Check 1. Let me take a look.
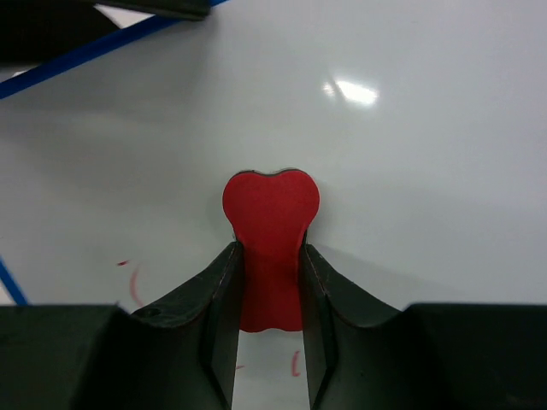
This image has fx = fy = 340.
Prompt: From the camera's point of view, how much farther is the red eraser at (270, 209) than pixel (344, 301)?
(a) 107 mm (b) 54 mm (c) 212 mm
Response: (b) 54 mm

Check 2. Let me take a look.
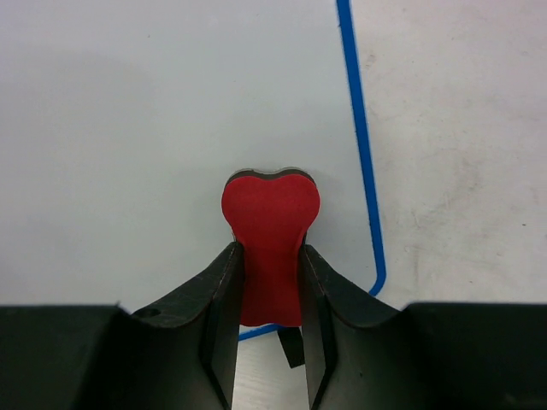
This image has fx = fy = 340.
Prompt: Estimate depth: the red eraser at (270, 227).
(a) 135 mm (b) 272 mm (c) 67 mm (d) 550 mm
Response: (a) 135 mm

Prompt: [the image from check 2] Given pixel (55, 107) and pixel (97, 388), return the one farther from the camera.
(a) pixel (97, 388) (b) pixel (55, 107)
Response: (b) pixel (55, 107)

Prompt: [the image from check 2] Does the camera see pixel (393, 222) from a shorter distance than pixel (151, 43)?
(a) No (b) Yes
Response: (b) Yes

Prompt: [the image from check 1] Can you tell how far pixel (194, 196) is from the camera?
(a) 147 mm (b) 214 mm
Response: (a) 147 mm

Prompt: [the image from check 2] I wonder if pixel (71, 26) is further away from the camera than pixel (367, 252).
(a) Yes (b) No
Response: (a) Yes

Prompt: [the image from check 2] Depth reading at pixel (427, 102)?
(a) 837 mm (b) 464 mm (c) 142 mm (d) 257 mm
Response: (d) 257 mm

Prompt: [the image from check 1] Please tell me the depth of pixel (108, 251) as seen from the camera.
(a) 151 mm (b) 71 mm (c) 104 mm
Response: (a) 151 mm

